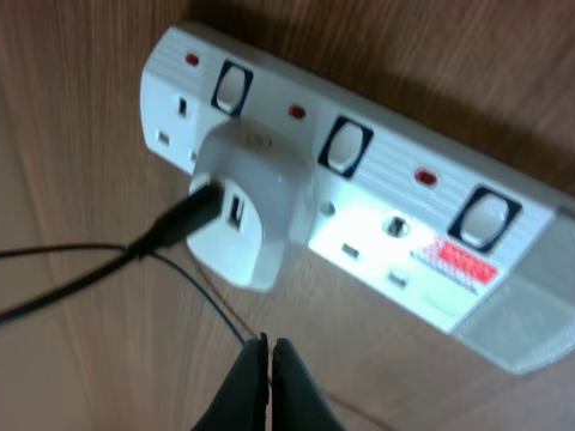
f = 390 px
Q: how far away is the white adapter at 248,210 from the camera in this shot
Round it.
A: roughly 14 cm
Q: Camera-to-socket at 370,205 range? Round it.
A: roughly 15 cm
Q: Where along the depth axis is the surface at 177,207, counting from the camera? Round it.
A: roughly 13 cm
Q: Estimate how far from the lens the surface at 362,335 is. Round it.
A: roughly 23 cm
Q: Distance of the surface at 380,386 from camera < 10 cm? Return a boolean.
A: false
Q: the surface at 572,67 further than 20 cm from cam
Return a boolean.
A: false
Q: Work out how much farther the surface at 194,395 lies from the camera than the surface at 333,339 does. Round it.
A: roughly 18 cm
